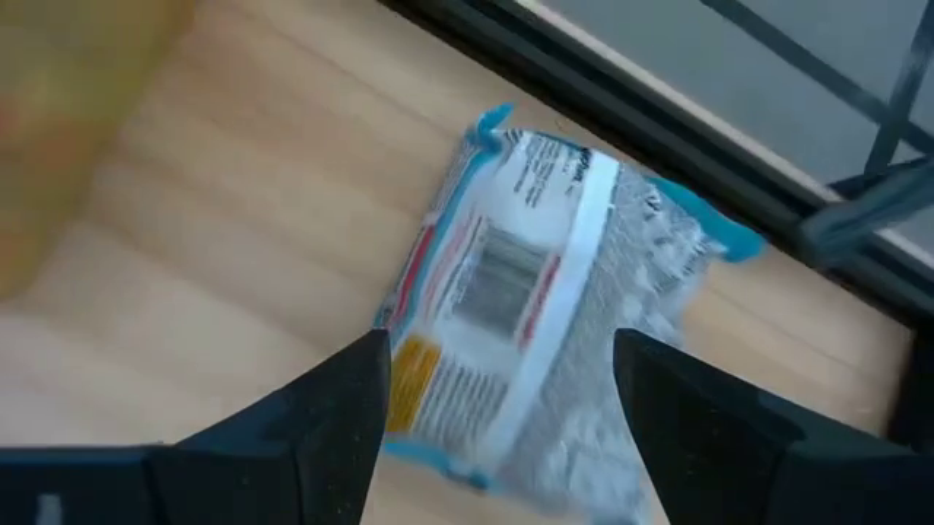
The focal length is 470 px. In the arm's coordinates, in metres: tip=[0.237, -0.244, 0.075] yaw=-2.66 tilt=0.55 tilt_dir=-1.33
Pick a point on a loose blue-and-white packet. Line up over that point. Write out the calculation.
Loose blue-and-white packet: pixel (540, 305)
Going straight down, the gripper lands at: (476, 347)
Gap right in the image ≈ 0.022 m
Gap up in the image ≈ 0.013 m
Image right, in the arm's axes = (cos(yaw), sin(yaw)) = (cos(-2.66), sin(-2.66)) = (-0.886, -0.463)
Image up, in the arm's axes = (-sin(yaw), cos(yaw)) = (0.463, -0.886)
Move = gap right · image right + gap up · image up = 0.022 · (-0.886, -0.463) + 0.013 · (0.463, -0.886) = (-0.013, -0.022) m
New position = tip + move = (0.237, -0.244) + (-0.013, -0.022) = (0.224, -0.266) m
Distance to move = √((-0.013)² + (-0.022)²) = 0.026 m
Already lined up (within 0.02 m)? 0.026 ≥ 0.02, so no
